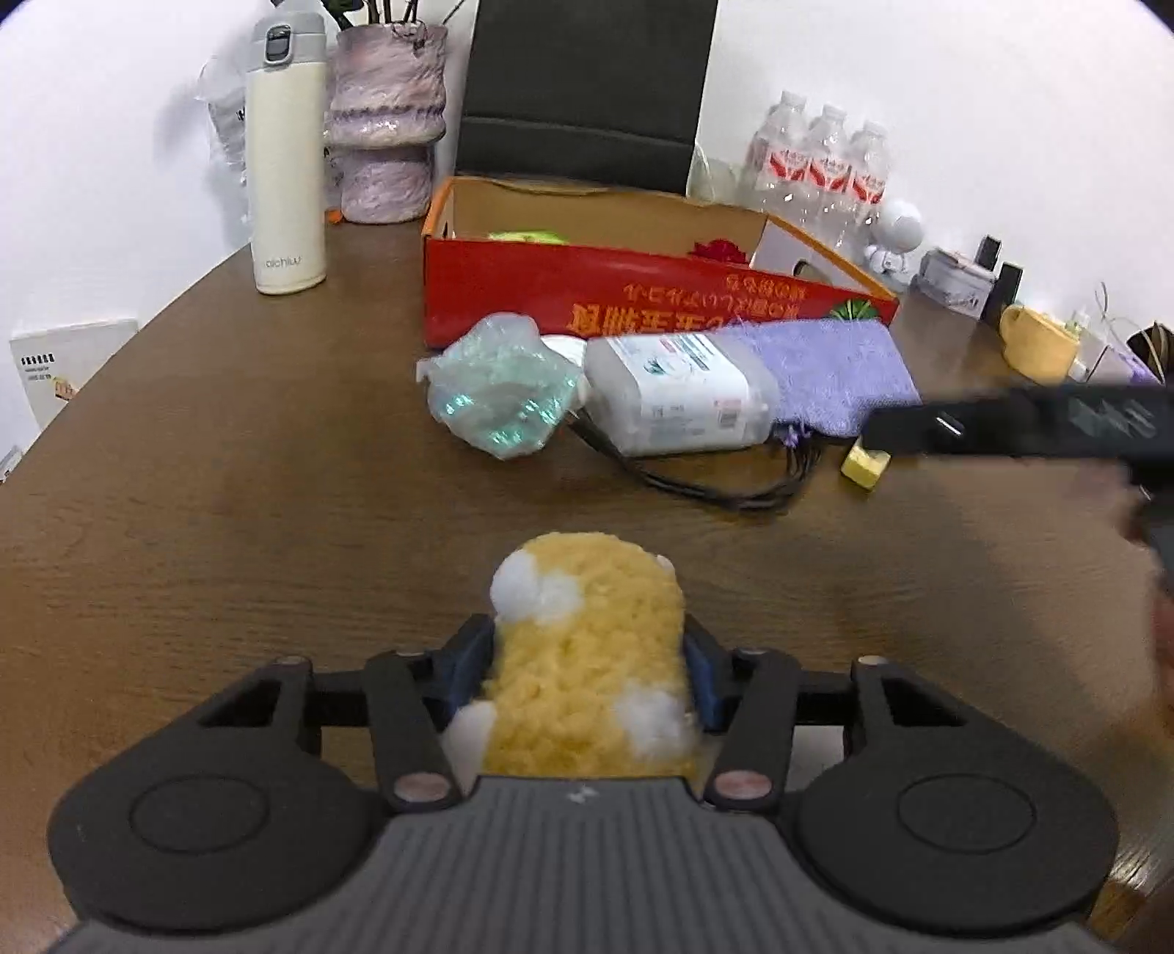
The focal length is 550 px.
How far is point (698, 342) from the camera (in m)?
0.273
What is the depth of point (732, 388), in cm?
24.6
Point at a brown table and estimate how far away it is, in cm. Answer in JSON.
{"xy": [221, 514], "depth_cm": 20.2}
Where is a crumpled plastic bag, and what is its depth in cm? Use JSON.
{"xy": [499, 390], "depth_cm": 22.4}
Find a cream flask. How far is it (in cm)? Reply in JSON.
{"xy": [285, 155], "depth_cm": 30.2}
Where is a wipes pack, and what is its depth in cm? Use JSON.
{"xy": [678, 392], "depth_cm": 24.0}
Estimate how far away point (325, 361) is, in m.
0.302
